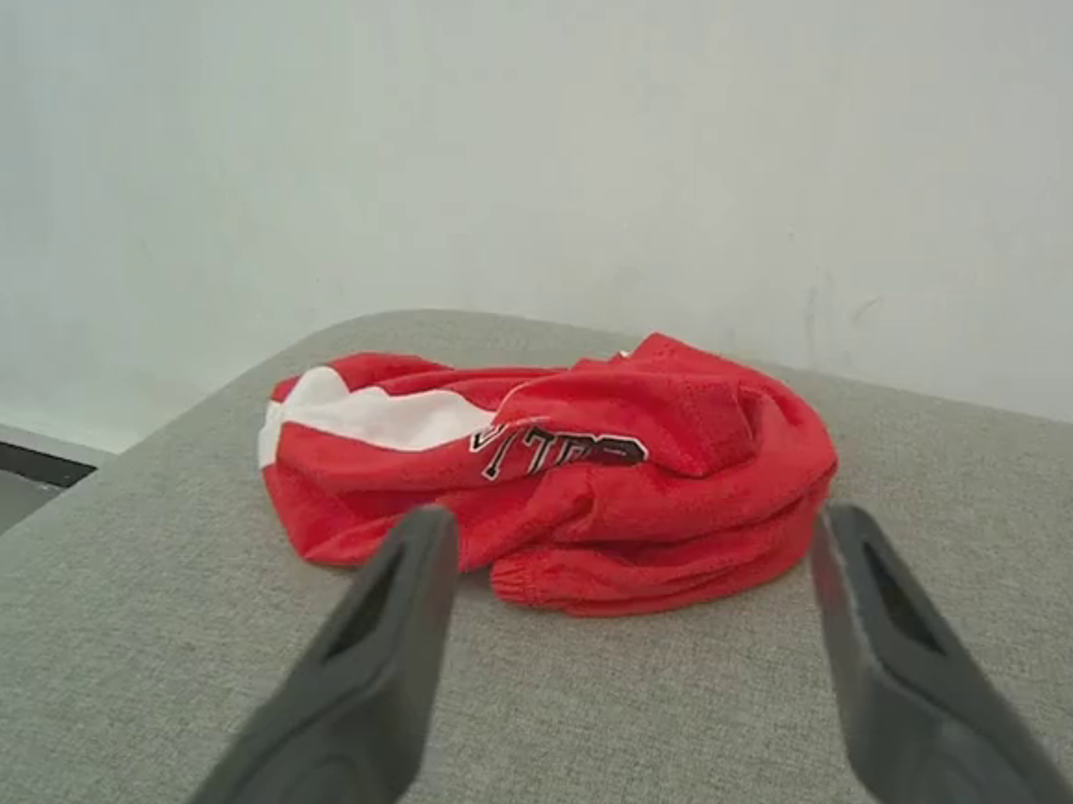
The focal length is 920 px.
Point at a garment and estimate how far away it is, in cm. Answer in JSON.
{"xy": [627, 473], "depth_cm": 29.8}
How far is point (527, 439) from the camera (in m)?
0.31
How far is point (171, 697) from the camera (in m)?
0.29
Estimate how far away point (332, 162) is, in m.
0.73
